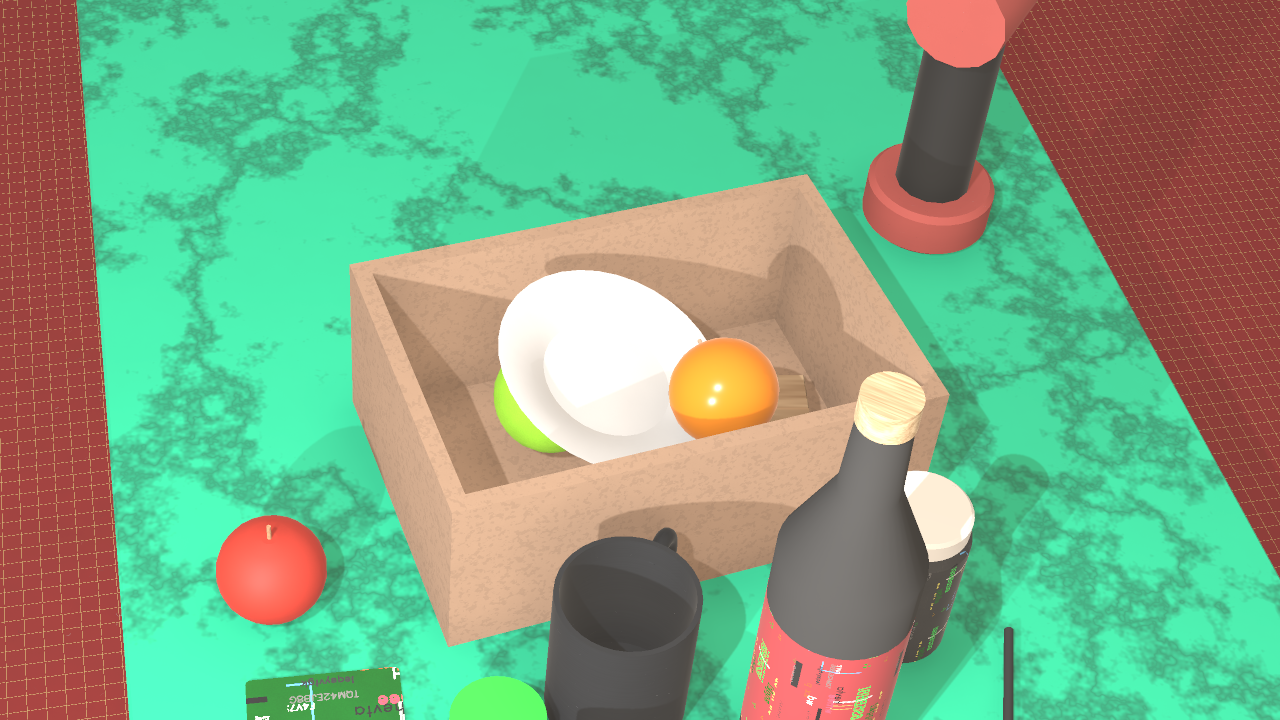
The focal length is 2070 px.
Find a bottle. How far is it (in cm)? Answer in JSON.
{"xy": [845, 576], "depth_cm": 98.5}
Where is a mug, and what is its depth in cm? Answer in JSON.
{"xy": [627, 616], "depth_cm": 117.6}
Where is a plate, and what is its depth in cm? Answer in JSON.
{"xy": [596, 362], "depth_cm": 123.4}
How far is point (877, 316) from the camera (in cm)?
123.7
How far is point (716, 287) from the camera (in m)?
1.346
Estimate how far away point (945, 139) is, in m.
1.398
